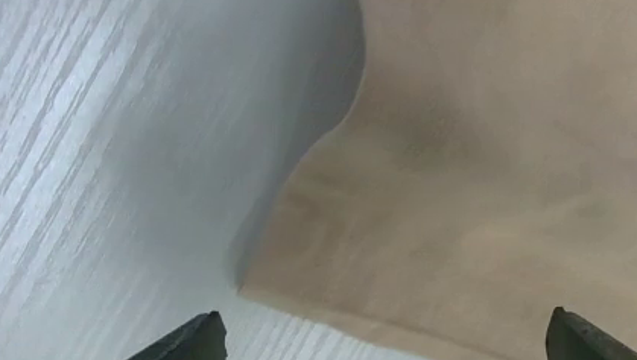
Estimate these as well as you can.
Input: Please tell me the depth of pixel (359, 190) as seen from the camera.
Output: 0.177 m
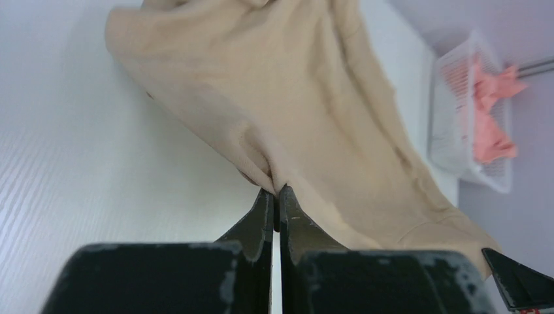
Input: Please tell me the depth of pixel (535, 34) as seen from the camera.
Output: 0.653 m
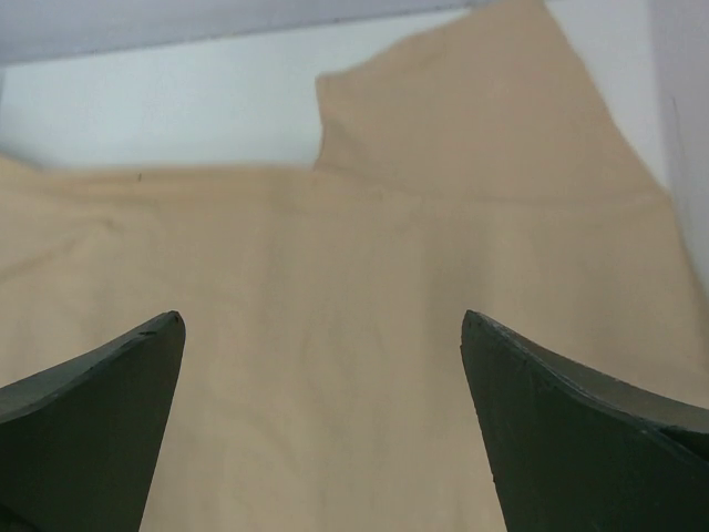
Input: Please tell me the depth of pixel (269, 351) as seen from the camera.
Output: 0.330 m
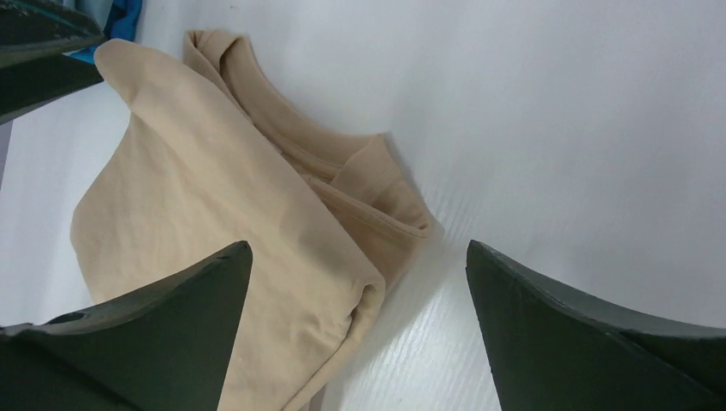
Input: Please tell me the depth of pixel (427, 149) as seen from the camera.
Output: 0.209 m
